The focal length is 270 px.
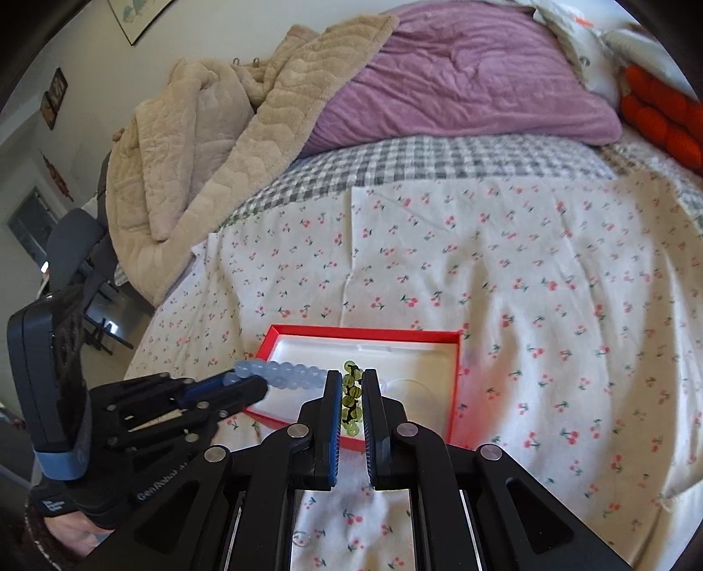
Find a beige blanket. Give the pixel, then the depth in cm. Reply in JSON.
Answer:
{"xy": [211, 145], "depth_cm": 61.7}

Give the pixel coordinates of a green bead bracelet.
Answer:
(351, 390)

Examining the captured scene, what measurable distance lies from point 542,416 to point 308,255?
345 mm

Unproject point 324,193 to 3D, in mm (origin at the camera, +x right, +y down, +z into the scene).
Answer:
(-45, -188, 408)

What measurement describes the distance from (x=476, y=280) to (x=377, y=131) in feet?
1.357

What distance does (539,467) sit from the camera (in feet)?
0.490

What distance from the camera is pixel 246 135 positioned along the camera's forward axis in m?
0.543

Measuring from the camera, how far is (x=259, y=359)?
0.568 ft

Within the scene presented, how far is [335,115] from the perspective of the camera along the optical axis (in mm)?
479

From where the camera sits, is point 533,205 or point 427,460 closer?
point 427,460

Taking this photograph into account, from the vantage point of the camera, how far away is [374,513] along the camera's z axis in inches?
6.89

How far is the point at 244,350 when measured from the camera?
0.298m

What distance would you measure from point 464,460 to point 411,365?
0.469 feet

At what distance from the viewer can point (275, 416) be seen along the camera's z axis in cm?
20.7

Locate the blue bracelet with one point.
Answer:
(286, 374)

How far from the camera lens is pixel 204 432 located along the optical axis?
11.5cm

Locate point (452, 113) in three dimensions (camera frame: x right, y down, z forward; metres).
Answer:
(0.203, -0.397, 0.416)

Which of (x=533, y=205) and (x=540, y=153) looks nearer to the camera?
(x=533, y=205)

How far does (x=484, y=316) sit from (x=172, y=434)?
263 millimetres

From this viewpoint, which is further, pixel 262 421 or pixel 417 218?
pixel 417 218
